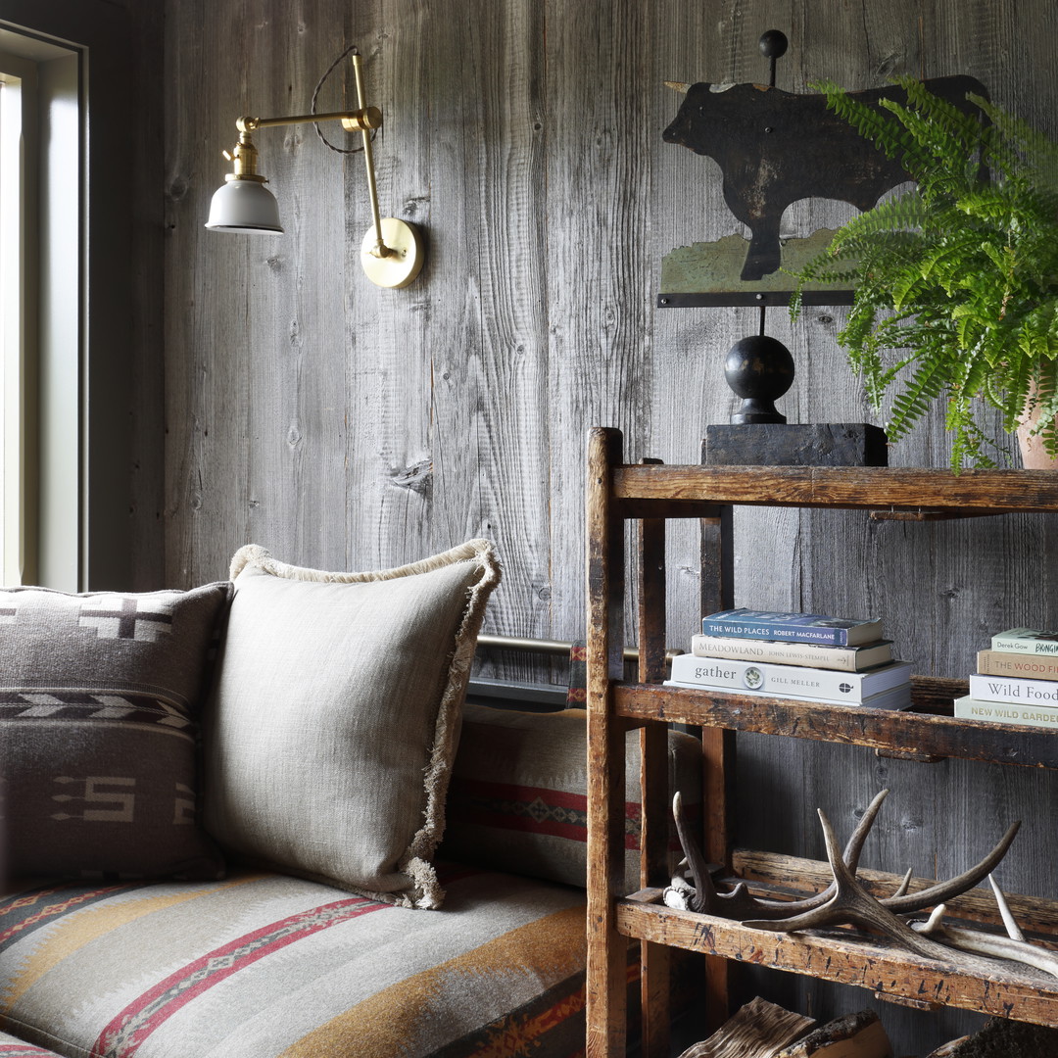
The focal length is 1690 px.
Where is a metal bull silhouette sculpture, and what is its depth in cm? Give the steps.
Position in the image: (790, 153)
Edges: (665, 140), (986, 92)
Apparent span = √((986 − 665)² + (140 − 92)²) = 325 px
Real span ≈ 46.1 cm
Depth = focal length × real span ÷ apparent span = 1690 × 46.1 ÷ 325 = 239.7 cm
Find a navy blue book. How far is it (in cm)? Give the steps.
Position in the image: (791, 627)
Edges: (701, 621), (880, 632)
Apparent span = √((880 − 701)² + (632 − 621)²) = 179 px
Real span ≈ 21.2 cm
Depth = focal length × real span ÷ apparent span = 1690 × 21.2 ÷ 179 = 200.2 cm
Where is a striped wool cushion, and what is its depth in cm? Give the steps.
Position in the image: (545, 793)
Edges: (450, 793), (699, 793)
Apparent span = 699 − 450 = 249 px
Real span ≈ 34.9 cm
Depth = focal length × real span ÷ apparent span = 1690 × 34.9 ÷ 249 = 236.9 cm
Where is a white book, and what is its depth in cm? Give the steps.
Position in the image: (863, 702)
Edges: (664, 684), (910, 700)
Apparent span = √((910 − 664)² + (700 − 684)²) = 247 px
Real span ≈ 29.1 cm
Depth = focal length × real span ÷ apparent span = 1690 × 29.1 ÷ 247 = 199.1 cm
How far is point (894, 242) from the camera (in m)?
2.035
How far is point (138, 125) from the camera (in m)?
3.178
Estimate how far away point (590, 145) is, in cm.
262.3
